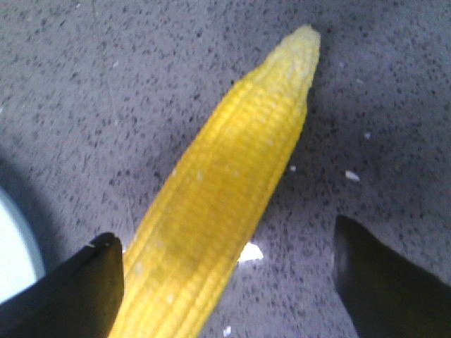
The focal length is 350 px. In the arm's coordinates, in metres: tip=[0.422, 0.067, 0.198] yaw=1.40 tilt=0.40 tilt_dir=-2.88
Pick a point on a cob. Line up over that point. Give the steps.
Cob: at (222, 189)
Where the gripper would land: (246, 232)
Error right in the image ≈ -0.009 m
Error up in the image ≈ 0.020 m
Image right, in the arm's axes = (cos(yaw), sin(yaw)) = (cos(1.40), sin(1.40)) = (0.170, 0.985)
Image up, in the arm's axes = (-sin(yaw), cos(yaw)) = (-0.985, 0.170)
Move = error right × image right + error up × image up = -0.009 × (0.170, 0.985) + 0.020 × (-0.985, 0.170) = (-0.021, -0.005) m
New position = tip + move = (0.422, 0.067) + (-0.021, -0.005) = (0.401, 0.062) m
Distance to move = √((-0.021)² + (-0.005)²) = 0.022 m
Lined up already (within 0.02 m)? 0.022 ≥ 0.02, so no
